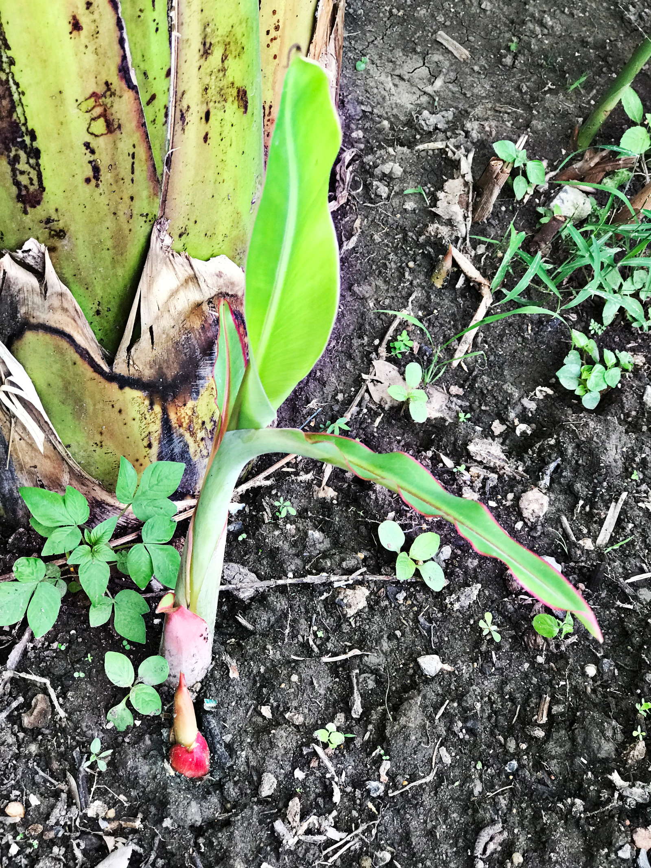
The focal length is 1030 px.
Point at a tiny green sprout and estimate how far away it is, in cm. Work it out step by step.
Pixel: (591, 370)
Endpoints: (556, 376), (632, 361)
Size in the image = sqrt((632 - 556)^2 + (376 - 361)^2) = 77 px
Real size: about 6.4 cm
Distance = focal length * real size / size in the image = 1030 * 6.4 / 77 = 85.6 cm
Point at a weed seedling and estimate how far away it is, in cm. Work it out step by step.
Pixel: (135, 686)
Endpoints: (122, 731), (147, 657)
Size in the image = sqrt((147 - 122)^2 + (731 - 657)^2) = 78 px
Real size: about 4.8 cm
Distance = focal length * real size / size in the image = 1030 * 4.8 / 78 = 63.4 cm
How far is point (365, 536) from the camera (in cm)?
77.0
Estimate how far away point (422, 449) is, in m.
0.824
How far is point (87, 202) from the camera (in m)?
0.573
